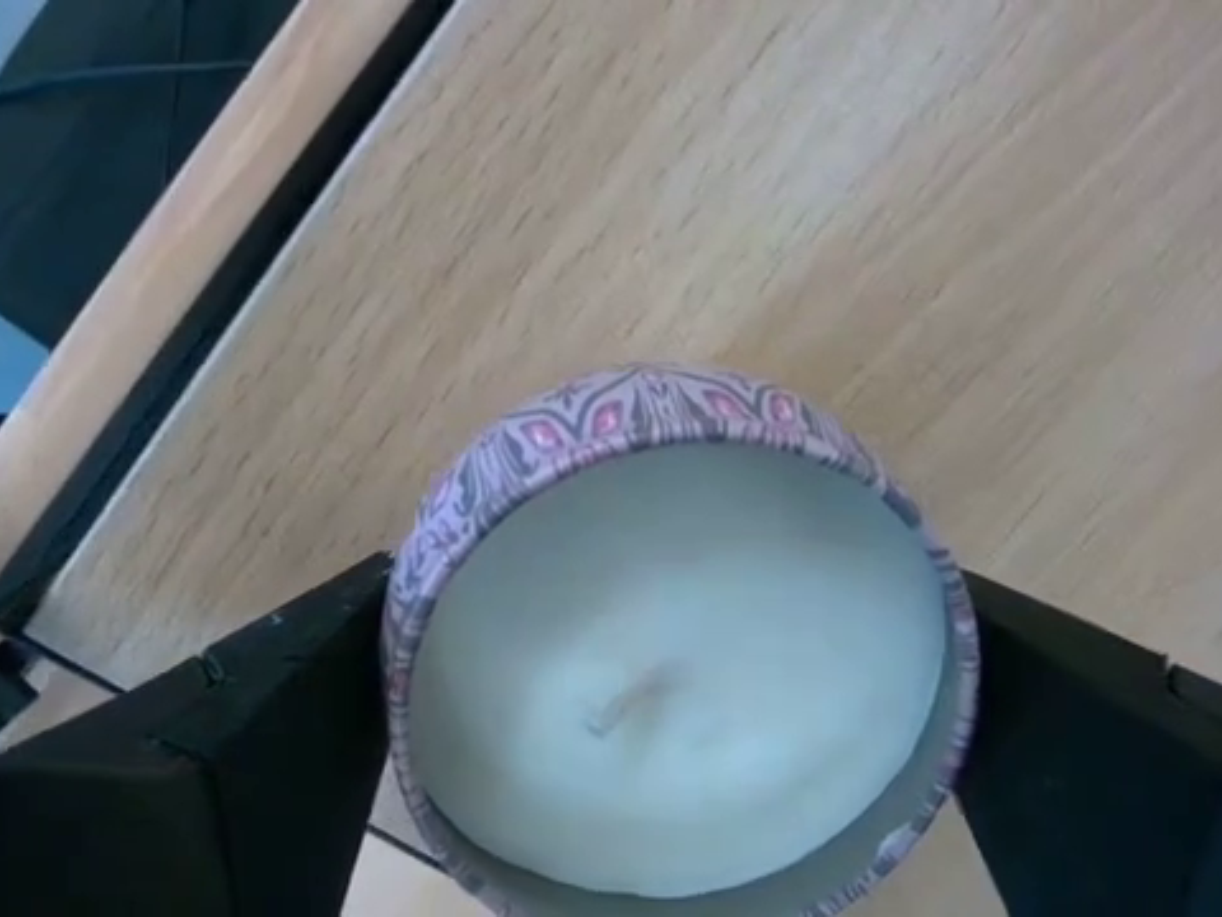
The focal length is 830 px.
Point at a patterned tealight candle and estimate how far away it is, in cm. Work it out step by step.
Pixel: (678, 668)
Endpoints: (383, 641), (978, 641)
Size in the image = 978 - 383 = 595 px
Real size ~ 5.7 cm
Depth = focal length * real size / size in the image = 830 * 5.7 / 595 = 8.0 cm
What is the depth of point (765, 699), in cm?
8.8
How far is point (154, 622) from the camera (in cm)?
22.1
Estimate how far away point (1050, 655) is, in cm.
7.7
